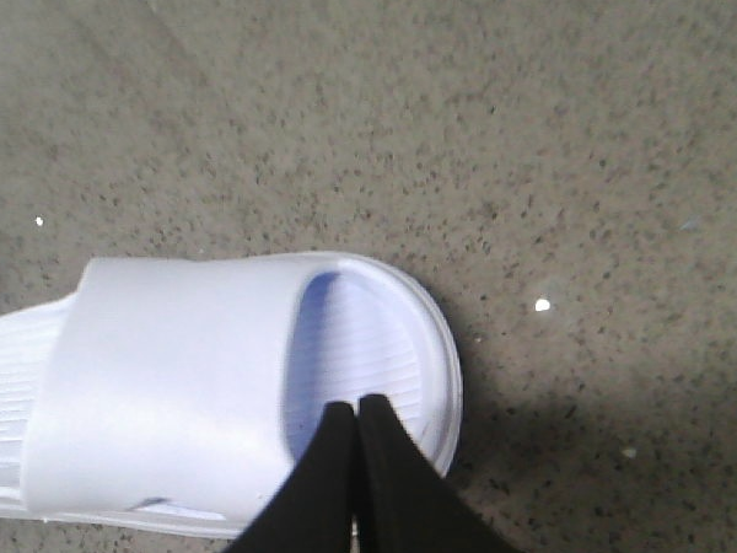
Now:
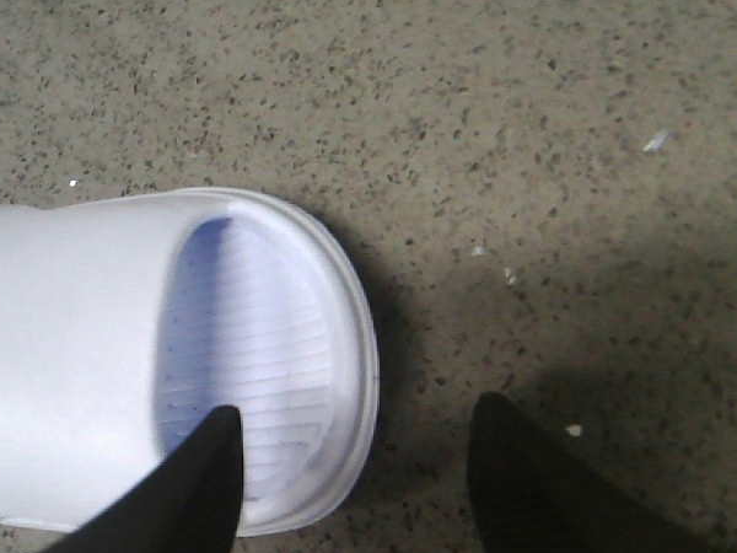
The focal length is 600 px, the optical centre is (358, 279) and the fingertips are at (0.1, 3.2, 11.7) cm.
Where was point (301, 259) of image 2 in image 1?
[398, 303]
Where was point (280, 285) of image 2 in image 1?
[378, 325]
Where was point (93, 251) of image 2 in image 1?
[236, 293]
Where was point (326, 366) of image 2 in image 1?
[416, 387]
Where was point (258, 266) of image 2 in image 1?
[360, 311]
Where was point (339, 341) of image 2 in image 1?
[429, 365]
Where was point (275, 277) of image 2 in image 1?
[374, 319]
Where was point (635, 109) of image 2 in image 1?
[673, 198]
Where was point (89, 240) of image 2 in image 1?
[232, 285]
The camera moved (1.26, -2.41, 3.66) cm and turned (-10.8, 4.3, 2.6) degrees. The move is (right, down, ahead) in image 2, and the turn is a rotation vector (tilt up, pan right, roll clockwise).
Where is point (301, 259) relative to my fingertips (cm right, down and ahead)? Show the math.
In image 1: (398, 303)
Lens distortion: small
Corrected for the turn = (398, 303) rotated by (10.8, -4.3, -2.6) degrees = (351, 188)
Parallax in y = 188 − 259 = -71 px
Pixels from centre = 188 − 279 = -91 px
Depth = (focal length × move down − pixels from centre × move ahead) ÷ parallax = (600 × (-2.41) − (-91) × 3.66) ÷ (-71) = (-1446 − (-333.06)) ÷ (-71) = -1112.94 ÷ (-71) = 15.7 cm
Right of the camera = (x − centre x) × depth ÷ focal length = (301 − 358) × 15.7 ÷ 600 = -1.5 cm
Down from the camera = (y − centre y) × depth ÷ focal length = (259 − 279) × 15.7 ÷ 600 = -0.5 cm
Offset = (right, down, depth) − fingertips = (-1.5, -0.5, 15.7) − (0.1, 3.2, 11.7) = (-1.6, -3.7, 4.0) cm
Between the fingers? no
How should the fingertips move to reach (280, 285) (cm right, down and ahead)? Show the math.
In image 1: (378, 325)
Lens distortion: small
Corrected for the turn = (378, 325) rotated by (10.8, -4.3, -2.6) degrees = (332, 212)
Parallax in y = 212 − 285 = -73 px
Pixels from centre = 212 − 279 = -67 px
Depth = (focal length × move down − pixels from centre × move ahead) ÷ parallax = (600 × (-2.41) − (-67) × 3.66) ÷ (-73) = (-1446 − (-245.22)) ÷ (-73) = -1200.78 ÷ (-73) = 16.4 cm
Right of the camera = (x − centre x) × depth ÷ focal length = (280 − 358) × 16.4 ÷ 600 = -2.1 cm
Down from the camera = (y − centre y) × depth ÷ focal length = (285 − 279) × 16.4 ÷ 600 = 0.2 cm
Offset = (right, down, depth) − fingertips = (-2.1, 0.2, 16.4) − (0.1, 3.2, 11.7) = (-2.2, -3.0, 4.7) cm
Between the fingers? no
